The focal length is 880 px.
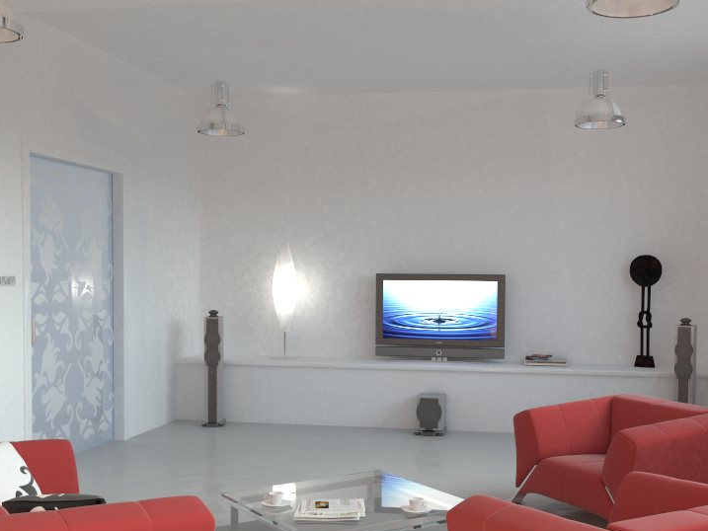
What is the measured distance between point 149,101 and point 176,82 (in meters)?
0.50

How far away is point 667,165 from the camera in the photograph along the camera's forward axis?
880 cm

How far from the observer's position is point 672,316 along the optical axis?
28.8 feet

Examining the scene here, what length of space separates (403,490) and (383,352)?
4.10 m

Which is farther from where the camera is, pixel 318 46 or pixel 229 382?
pixel 229 382

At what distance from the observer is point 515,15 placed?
21.5ft

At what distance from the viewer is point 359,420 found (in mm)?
8906

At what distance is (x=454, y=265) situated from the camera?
366 inches

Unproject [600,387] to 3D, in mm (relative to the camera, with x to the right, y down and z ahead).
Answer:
(2402, 1186, 8354)

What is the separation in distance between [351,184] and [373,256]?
82 cm

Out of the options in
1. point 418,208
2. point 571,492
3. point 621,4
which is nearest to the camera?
point 621,4

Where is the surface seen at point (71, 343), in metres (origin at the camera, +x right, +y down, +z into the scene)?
(-2.39, 0.67, 7.56)

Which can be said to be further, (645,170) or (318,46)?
(645,170)

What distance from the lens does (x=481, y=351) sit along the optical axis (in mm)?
8977

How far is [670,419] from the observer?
17.9 feet

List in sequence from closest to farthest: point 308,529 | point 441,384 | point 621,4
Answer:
point 621,4, point 308,529, point 441,384

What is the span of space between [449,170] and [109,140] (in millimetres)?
3451

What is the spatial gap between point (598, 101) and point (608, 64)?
1.74 meters

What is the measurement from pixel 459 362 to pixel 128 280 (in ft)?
11.0

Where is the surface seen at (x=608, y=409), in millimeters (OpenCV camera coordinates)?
(1770, 998, 5956)

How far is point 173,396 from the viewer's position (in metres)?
9.27

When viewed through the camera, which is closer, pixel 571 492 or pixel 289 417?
pixel 571 492

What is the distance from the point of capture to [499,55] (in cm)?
776
